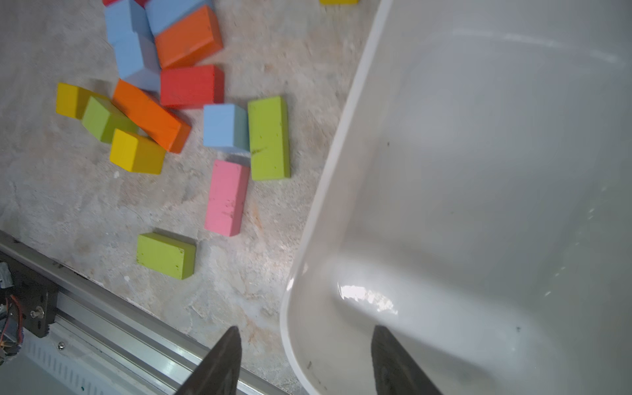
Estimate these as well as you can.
The arm sets a ruler down so it separates the green brick at pixel column 268, row 110 from the yellow cube at pixel column 137, row 154. Which side of the ruler is the yellow cube at pixel column 137, row 154 on in the image, right or left?
left
The arm nudges the yellow cube at pixel column 137, row 154 directly toward the green brick at pixel column 268, row 110. In which image direction does the yellow cube at pixel column 137, row 154 move, right or left?
right
